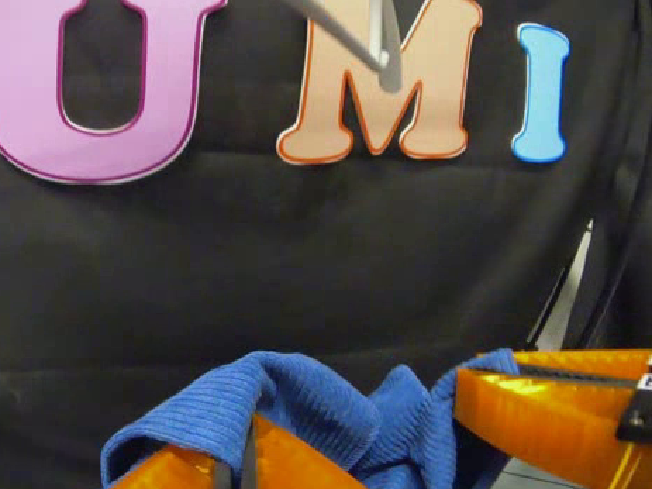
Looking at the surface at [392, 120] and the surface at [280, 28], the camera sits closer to the surface at [280, 28].
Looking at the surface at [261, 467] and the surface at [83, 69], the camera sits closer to the surface at [261, 467].
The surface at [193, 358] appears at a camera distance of 59.1 centimetres.
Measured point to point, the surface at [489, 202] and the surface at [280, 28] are 45.1 centimetres apart.
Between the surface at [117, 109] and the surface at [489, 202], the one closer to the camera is the surface at [117, 109].
